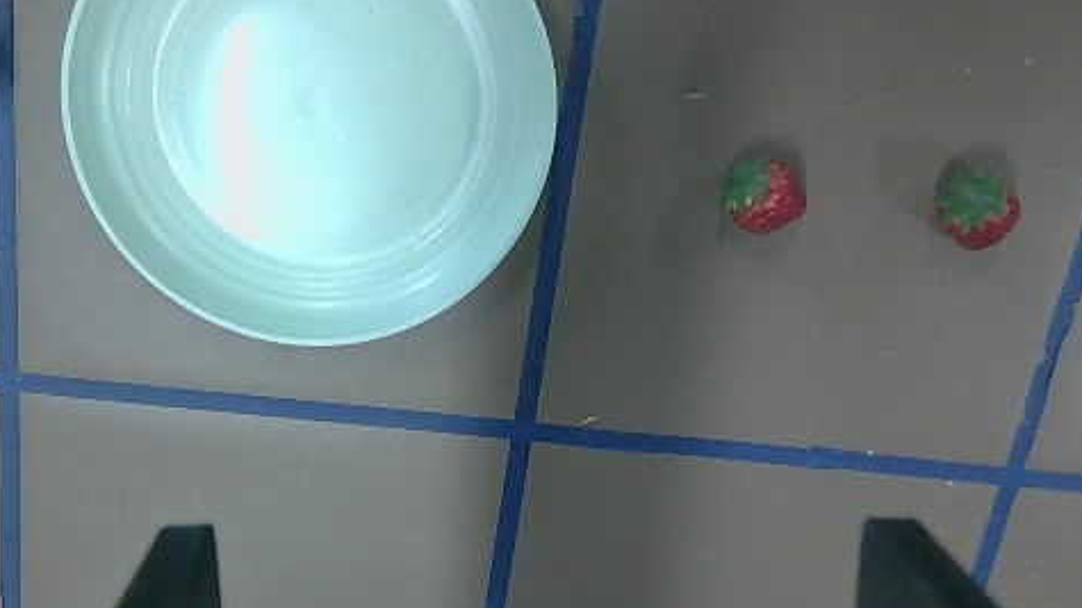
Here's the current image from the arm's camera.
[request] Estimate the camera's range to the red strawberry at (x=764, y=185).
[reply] 43.7 cm.
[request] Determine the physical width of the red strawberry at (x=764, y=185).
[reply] 3.1 cm.
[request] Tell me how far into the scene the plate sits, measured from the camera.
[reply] 44.1 cm.
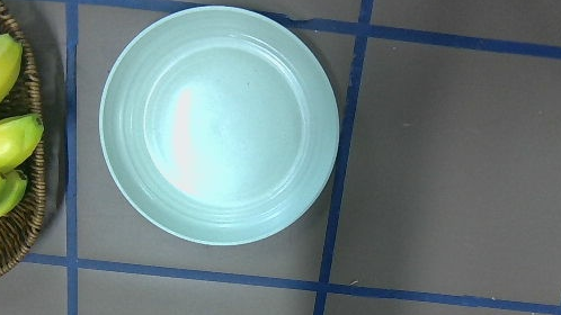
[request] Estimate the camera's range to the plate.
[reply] 44.9 cm.
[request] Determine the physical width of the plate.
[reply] 19.6 cm.
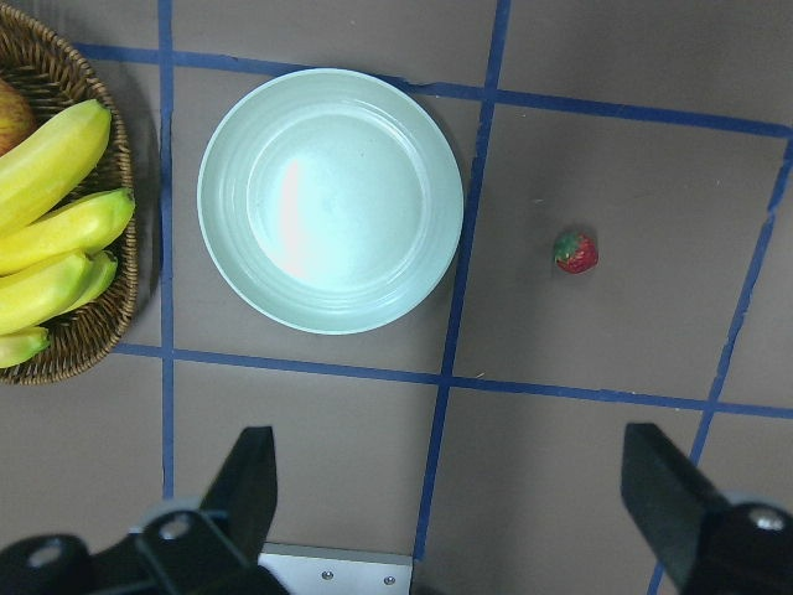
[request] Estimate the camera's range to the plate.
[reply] 44.4 cm.
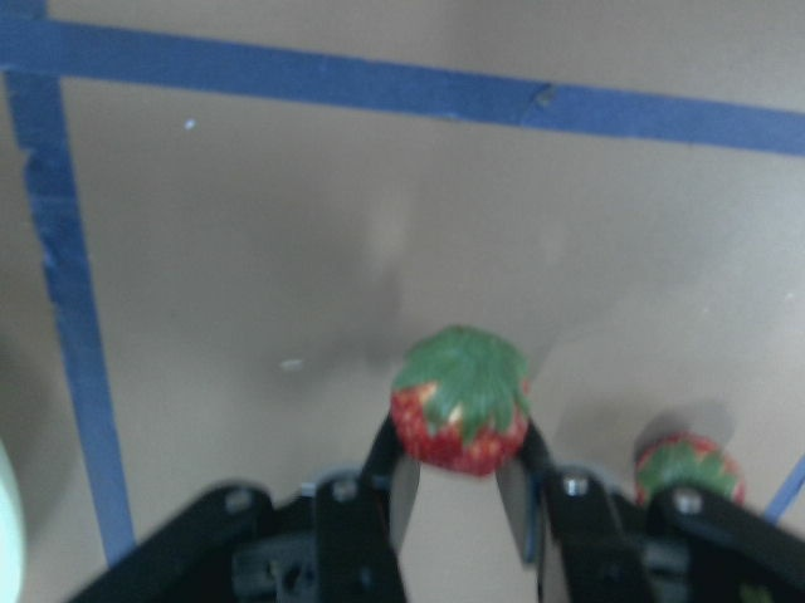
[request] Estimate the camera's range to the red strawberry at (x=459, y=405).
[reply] 12.7 cm.
